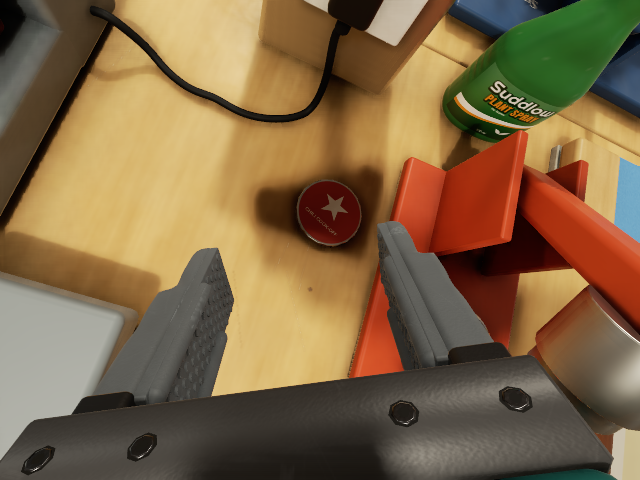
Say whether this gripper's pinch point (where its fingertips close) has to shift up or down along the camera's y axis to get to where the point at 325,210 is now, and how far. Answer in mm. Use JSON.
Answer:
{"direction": "up", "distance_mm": 34}

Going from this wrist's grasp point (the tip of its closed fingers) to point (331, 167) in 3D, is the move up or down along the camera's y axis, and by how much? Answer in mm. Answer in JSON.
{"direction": "up", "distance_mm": 72}

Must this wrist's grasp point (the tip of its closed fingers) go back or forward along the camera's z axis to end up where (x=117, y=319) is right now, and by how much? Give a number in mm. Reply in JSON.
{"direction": "forward", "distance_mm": 45}

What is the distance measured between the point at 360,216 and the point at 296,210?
54 millimetres

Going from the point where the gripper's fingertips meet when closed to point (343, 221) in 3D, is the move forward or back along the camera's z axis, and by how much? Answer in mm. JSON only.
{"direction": "forward", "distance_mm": 137}

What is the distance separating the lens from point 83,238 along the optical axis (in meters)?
0.243

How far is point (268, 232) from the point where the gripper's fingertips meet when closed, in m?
0.131

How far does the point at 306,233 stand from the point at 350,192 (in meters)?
0.052

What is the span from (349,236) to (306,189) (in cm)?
5.2

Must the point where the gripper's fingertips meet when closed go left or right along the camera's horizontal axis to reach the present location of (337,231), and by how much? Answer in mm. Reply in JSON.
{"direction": "right", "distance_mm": 22}

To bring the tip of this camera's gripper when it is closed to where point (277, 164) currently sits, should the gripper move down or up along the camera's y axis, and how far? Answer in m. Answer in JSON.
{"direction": "up", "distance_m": 0.072}

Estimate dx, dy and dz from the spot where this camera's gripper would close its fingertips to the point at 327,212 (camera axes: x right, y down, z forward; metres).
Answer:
(0.014, -0.032, 0.135)

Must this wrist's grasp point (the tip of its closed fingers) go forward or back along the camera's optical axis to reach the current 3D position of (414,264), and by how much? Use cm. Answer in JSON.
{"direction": "back", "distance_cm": 4.1}

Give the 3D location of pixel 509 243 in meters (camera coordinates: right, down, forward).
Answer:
(0.150, 0.003, 0.281)

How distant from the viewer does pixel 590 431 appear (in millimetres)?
50

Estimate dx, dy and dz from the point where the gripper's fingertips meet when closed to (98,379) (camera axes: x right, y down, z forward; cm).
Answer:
(-11.2, 6.5, 3.9)

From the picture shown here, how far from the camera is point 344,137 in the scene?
0.310 metres

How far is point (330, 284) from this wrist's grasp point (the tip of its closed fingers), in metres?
0.135

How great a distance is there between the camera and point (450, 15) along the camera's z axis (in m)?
0.359

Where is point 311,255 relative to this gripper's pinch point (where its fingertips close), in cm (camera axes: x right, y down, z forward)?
(0.1, 0.2, 13.2)
